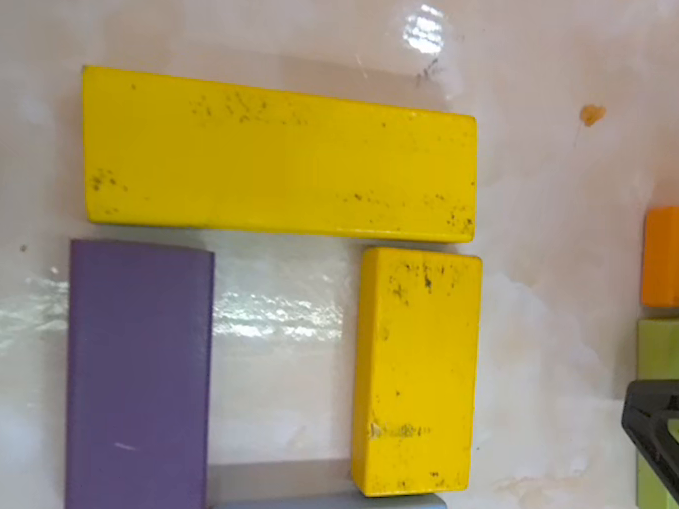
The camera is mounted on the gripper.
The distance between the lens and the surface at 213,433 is 17.0 cm.
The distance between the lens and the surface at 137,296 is 15.3 cm.
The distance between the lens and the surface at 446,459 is 17.0 cm.
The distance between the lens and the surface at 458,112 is 18.9 cm.
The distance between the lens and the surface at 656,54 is 20.6 cm.
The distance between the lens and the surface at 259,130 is 16.0 cm.
